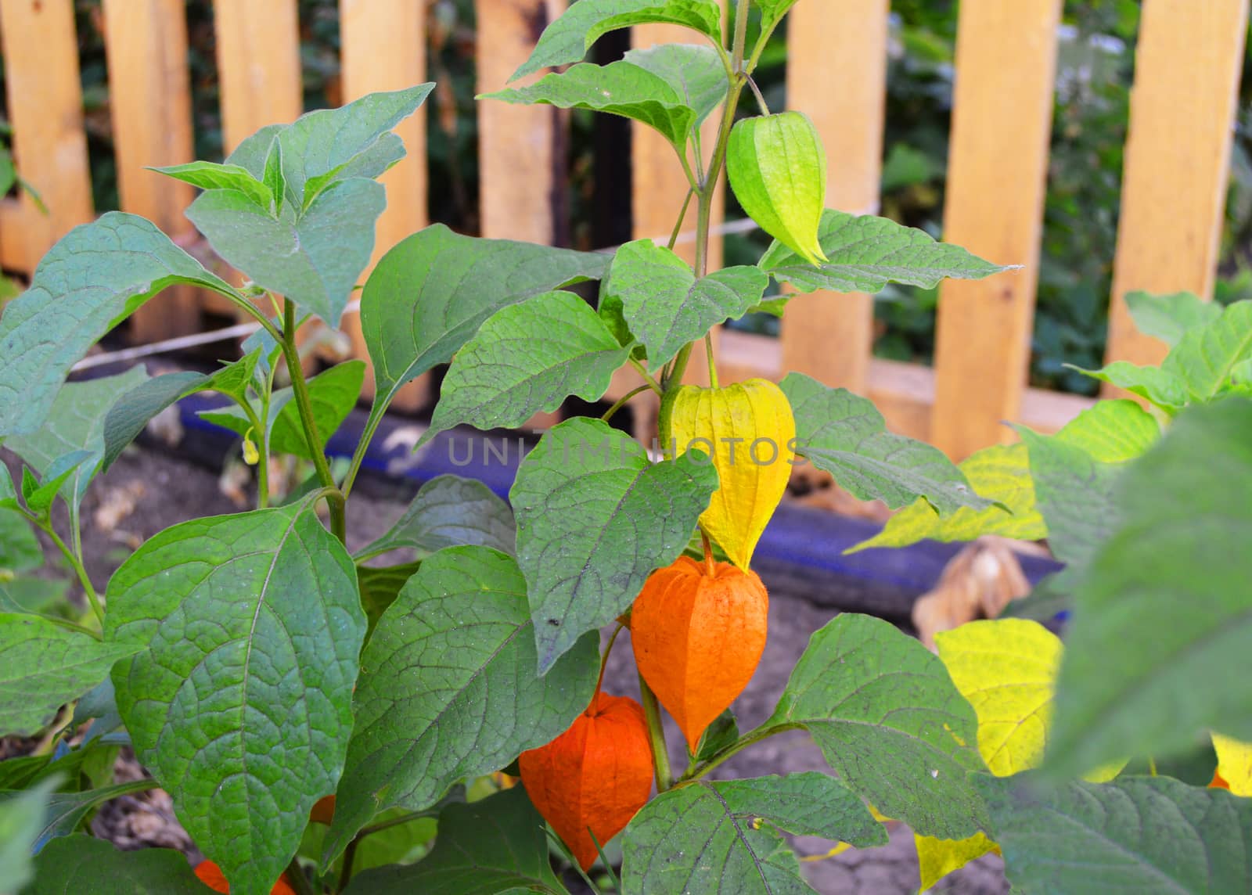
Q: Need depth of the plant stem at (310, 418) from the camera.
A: 0.505 metres or so.
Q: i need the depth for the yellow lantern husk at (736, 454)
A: The camera is 0.471 metres from the yellow lantern husk at (736, 454).
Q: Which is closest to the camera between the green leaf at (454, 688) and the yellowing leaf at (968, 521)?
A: That would be the green leaf.
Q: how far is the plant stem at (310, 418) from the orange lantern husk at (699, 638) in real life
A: Best guess: 0.132 metres.
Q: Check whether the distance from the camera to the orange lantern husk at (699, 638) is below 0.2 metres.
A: No.
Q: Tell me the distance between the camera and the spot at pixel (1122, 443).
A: I'd say 0.555 metres.
